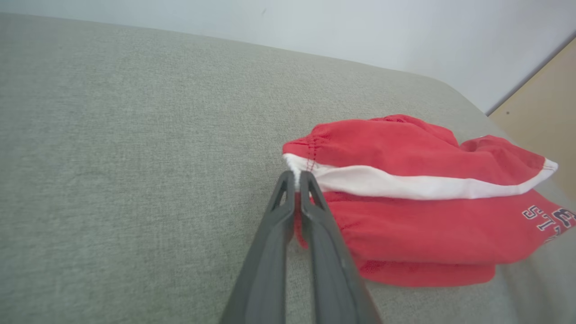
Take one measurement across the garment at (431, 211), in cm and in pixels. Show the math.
Real size ≈ 14.4 cm
Edges: (422, 120), (440, 286)
Apparent size = √((440 − 422)² + (286 − 120)²) = 167 px
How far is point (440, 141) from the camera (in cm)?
18.2
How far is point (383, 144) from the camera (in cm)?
14.3
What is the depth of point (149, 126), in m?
0.161
